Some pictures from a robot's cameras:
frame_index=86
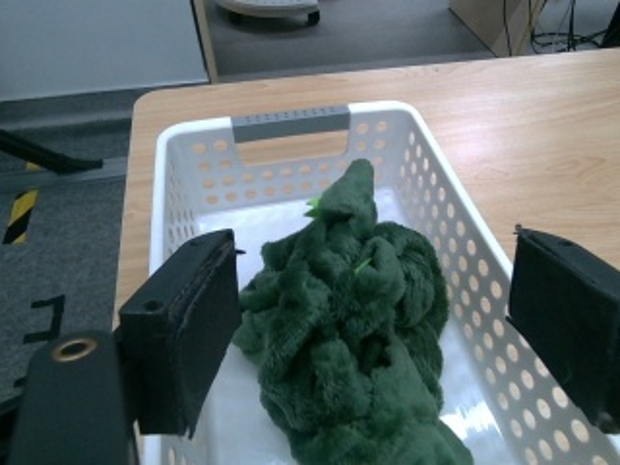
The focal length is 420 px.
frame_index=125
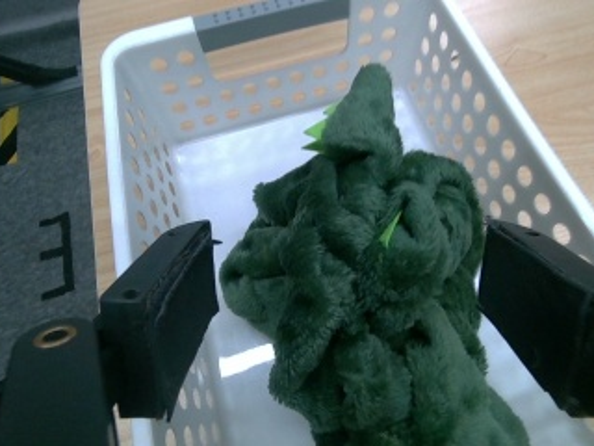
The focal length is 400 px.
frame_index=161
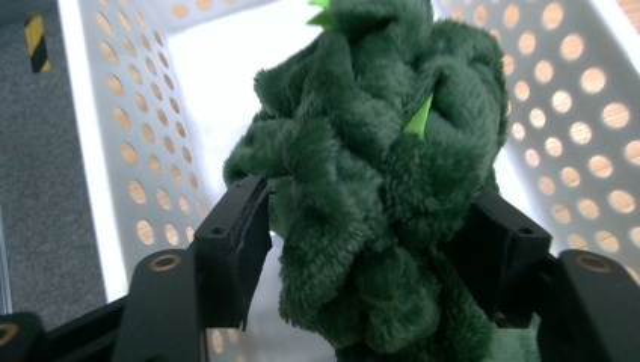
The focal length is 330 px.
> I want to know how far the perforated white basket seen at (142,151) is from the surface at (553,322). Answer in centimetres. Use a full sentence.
Taking depth into account, the perforated white basket seen at (142,151) and the surface at (553,322) are 13.0 cm apart.
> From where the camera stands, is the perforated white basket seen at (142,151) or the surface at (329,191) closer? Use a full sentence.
From the camera's viewpoint, the closer of the perforated white basket seen at (142,151) and the surface at (329,191) is the surface at (329,191).
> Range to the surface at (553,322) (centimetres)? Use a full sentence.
The estimated depth of the surface at (553,322) from the camera is 6.2 cm.
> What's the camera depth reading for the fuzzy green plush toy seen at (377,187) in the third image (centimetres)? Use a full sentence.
The z-distance from the camera to the fuzzy green plush toy seen at (377,187) in the third image is 7.6 cm.
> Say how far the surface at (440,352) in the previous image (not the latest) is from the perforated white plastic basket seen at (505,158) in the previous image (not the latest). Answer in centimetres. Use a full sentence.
A string stretched from the surface at (440,352) in the previous image (not the latest) to the perforated white plastic basket seen at (505,158) in the previous image (not the latest) would measure 9.2 cm.
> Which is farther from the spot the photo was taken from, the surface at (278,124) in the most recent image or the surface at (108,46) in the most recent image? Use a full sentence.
Given the surface at (278,124) in the most recent image and the surface at (108,46) in the most recent image, the farther one from the lens is the surface at (108,46) in the most recent image.
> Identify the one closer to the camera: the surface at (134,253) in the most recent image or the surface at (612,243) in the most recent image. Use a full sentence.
Of the surface at (612,243) in the most recent image and the surface at (134,253) in the most recent image, the one nearer the lens is the surface at (134,253) in the most recent image.
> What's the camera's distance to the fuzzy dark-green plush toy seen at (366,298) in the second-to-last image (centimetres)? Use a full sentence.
The fuzzy dark-green plush toy seen at (366,298) in the second-to-last image lies at roughly 12.3 cm from the camera.
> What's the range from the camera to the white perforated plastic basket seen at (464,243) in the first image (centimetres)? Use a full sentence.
Seen from the camera, the white perforated plastic basket seen at (464,243) in the first image lies at a depth of 23.5 cm.
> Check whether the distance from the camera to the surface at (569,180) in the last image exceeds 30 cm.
no
